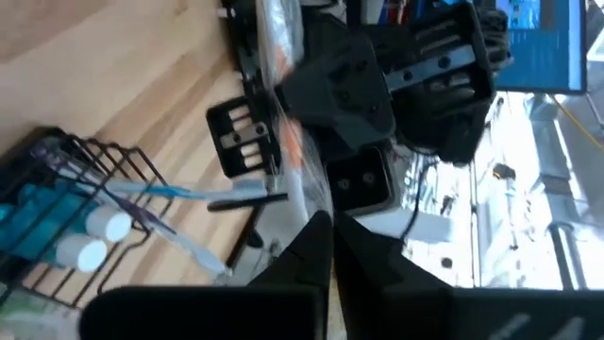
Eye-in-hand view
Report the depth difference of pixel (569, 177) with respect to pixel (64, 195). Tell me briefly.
The front-to-back separation from pixel (64, 195) back to pixel (569, 177) is 328 cm.
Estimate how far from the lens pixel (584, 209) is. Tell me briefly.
From the viewpoint of this photo, pixel (584, 209) is 328 cm away.
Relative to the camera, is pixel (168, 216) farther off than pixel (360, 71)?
yes
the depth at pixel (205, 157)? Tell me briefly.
Pixel (205, 157) appears at a camera distance of 50 cm.
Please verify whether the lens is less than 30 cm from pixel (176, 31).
no
